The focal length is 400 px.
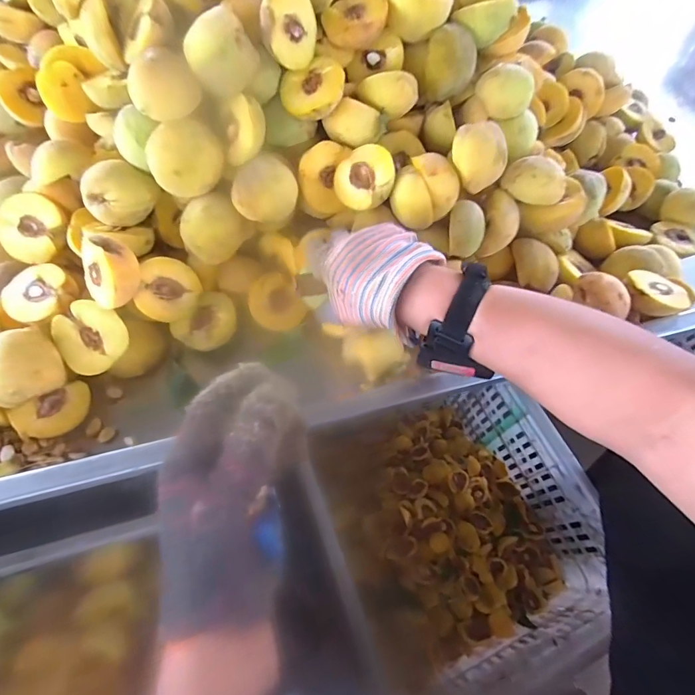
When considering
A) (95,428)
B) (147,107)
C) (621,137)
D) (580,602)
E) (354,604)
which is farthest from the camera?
(621,137)

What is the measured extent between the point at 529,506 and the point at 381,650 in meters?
0.303

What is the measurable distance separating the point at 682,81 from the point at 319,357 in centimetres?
155.5

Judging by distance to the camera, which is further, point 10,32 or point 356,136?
point 10,32

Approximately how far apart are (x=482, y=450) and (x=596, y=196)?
41.4cm

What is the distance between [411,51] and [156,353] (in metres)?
0.437

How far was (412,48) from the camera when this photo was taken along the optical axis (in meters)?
0.427

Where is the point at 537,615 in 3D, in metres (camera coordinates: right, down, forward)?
(0.273, 0.385, 0.570)

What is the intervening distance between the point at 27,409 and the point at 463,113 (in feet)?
1.866

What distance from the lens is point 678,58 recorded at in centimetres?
125.8

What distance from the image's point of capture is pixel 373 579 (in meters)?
0.550

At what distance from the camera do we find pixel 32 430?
1.215 feet

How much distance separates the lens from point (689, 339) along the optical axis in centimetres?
71.3

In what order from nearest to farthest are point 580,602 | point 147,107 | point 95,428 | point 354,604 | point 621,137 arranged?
point 147,107
point 95,428
point 354,604
point 580,602
point 621,137

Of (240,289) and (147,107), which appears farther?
(240,289)

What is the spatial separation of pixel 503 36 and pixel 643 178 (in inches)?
11.61

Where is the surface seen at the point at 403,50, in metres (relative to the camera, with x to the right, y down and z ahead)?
(0.061, -0.322, 0.430)

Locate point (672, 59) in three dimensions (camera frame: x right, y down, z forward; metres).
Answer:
(1.045, -0.927, 1.279)

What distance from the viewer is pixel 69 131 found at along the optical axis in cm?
43.2

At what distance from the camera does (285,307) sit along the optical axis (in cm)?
45.7

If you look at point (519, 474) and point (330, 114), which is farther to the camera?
point (519, 474)

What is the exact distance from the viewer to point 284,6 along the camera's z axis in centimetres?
35.7

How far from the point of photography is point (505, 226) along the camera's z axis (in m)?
0.432
